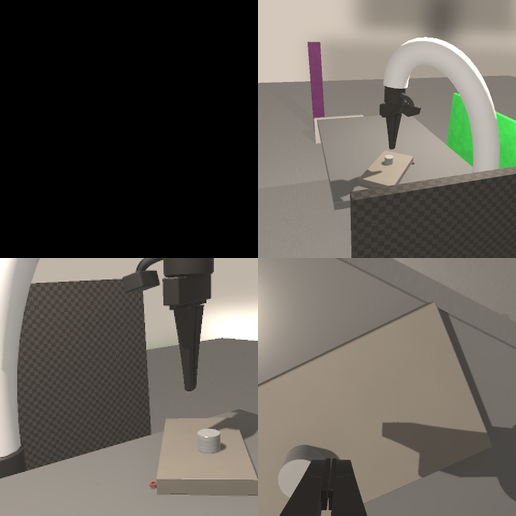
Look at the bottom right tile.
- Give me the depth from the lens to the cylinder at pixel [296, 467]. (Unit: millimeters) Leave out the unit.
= 211
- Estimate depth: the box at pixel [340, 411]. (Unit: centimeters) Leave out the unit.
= 23.3
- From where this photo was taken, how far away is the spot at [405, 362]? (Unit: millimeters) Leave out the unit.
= 232
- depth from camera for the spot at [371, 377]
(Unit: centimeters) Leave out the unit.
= 23.1
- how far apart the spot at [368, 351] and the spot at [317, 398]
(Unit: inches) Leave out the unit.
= 2.0
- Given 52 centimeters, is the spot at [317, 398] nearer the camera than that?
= Yes.
